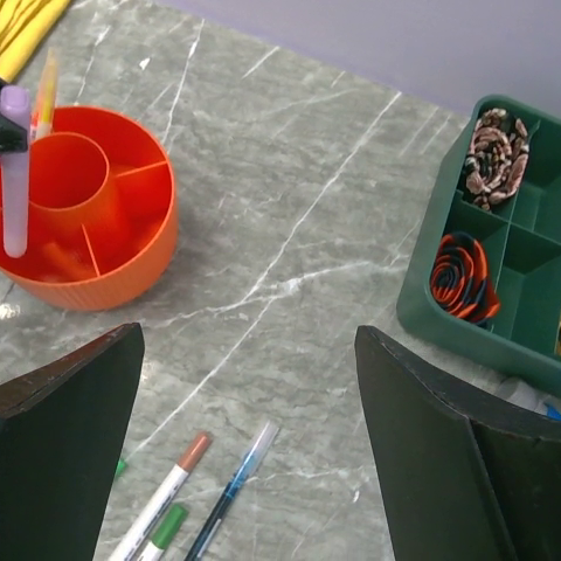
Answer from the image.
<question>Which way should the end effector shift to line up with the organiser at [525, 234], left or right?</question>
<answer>right</answer>
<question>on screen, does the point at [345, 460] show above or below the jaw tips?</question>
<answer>below</answer>
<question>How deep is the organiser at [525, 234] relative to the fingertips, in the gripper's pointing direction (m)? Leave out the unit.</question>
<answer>0.21</answer>
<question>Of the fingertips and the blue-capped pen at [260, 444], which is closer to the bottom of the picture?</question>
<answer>the blue-capped pen at [260, 444]</answer>
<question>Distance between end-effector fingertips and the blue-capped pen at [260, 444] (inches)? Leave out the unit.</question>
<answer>10</answer>
